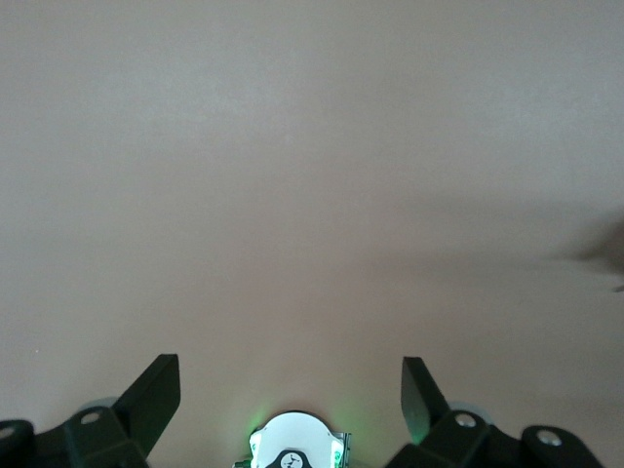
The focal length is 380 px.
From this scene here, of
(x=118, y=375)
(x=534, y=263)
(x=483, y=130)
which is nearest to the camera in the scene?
(x=483, y=130)

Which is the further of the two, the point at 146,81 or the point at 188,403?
the point at 188,403

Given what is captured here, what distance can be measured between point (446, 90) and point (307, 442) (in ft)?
2.162

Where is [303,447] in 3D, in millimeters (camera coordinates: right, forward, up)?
(-20, 701, -390)

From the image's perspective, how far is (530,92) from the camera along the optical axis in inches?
22.01

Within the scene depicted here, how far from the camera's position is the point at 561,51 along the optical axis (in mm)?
544

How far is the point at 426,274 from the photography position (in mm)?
639

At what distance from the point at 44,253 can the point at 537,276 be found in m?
0.865

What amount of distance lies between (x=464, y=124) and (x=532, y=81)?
0.368ft

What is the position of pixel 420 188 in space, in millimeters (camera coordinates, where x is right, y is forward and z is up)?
(170, 605, 79)

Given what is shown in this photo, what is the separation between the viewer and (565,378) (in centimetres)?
66.5

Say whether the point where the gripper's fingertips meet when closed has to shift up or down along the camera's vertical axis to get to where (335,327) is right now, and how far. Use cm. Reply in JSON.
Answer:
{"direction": "down", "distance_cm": 9.6}

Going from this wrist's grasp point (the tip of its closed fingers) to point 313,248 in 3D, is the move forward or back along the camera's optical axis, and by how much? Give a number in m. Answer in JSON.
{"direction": "forward", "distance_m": 0.477}

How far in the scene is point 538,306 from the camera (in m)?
0.638

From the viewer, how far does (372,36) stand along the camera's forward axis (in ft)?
1.823

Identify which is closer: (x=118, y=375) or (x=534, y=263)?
(x=534, y=263)

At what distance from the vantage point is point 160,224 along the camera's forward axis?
2.135 ft

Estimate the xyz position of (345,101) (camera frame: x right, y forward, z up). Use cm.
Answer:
(4.8, 58.1, 21.0)

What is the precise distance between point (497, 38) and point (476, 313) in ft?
1.422

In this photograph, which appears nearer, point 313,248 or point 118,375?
point 313,248

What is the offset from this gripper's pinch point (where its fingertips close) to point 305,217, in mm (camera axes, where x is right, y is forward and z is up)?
(-5, 465, 96)

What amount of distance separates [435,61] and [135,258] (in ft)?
1.945

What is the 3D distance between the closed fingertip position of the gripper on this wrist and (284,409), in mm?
623

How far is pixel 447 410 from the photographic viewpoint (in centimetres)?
11.6

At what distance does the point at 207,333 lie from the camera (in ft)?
2.285

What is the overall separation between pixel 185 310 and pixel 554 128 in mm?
681

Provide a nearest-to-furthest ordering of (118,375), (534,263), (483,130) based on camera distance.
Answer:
(483,130) < (534,263) < (118,375)
